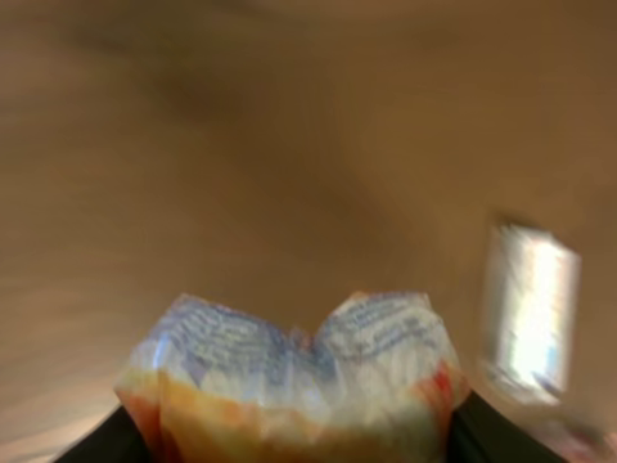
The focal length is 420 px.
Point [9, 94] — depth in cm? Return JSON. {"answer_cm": 25.0}
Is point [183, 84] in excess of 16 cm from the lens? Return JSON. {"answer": true}
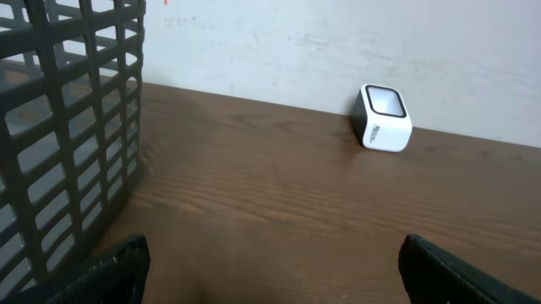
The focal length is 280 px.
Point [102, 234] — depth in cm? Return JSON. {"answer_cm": 26.7}
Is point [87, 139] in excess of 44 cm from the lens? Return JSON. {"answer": false}
